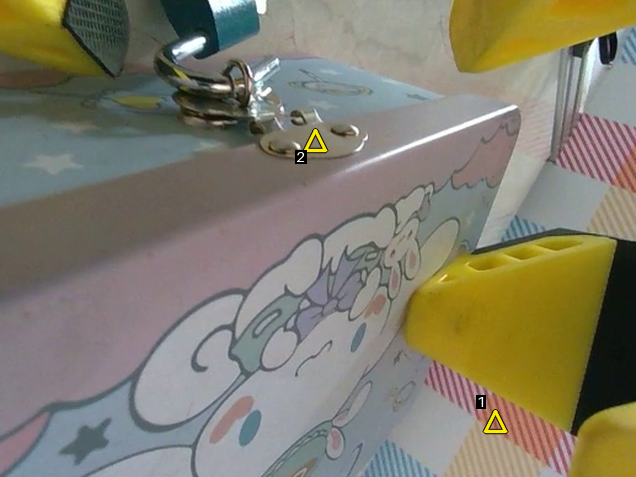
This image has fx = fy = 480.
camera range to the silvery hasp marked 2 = 78 millimetres
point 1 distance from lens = 606 millimetres
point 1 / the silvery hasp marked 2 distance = 620 millimetres
